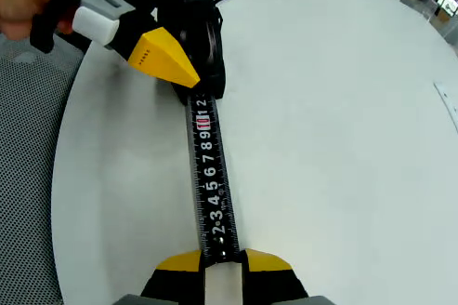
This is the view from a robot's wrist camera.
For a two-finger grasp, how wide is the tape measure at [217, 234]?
roughly 2.2 centimeters
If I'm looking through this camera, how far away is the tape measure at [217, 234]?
The tape measure at [217, 234] sits about 11.7 centimeters away.
